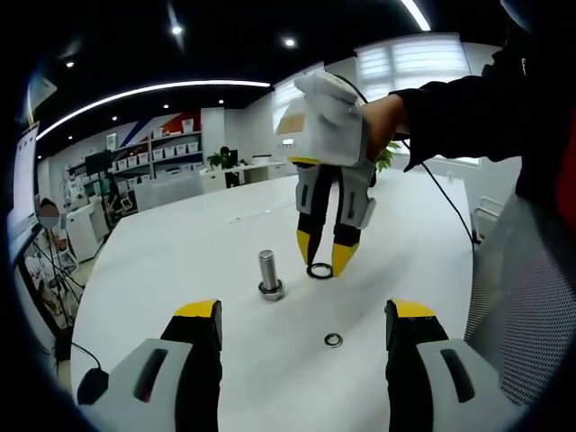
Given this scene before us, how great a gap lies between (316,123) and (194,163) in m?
5.587

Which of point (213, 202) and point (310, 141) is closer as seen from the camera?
point (310, 141)

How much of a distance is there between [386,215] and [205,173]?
303.9 centimetres

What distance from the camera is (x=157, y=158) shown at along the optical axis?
374.8cm

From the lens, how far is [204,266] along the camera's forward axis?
316 mm

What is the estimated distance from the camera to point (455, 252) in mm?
294

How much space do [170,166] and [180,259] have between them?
514.6 cm

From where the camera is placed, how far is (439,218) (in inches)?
18.67

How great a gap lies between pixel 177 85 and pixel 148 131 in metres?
1.475

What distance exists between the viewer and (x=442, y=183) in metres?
1.036

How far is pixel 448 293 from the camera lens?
20.0 cm

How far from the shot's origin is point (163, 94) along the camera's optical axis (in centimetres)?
308.3

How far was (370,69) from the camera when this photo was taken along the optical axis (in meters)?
1.971

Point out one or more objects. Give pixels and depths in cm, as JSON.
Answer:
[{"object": "small washer", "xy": [333, 338], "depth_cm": 17.5}]

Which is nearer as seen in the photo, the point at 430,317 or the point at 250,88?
the point at 430,317

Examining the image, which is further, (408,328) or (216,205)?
(216,205)

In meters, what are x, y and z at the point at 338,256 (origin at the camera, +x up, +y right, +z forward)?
(-0.038, 0.043, 0.197)

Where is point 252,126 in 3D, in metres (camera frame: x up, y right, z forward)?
(2.768, -1.355, 4.998)
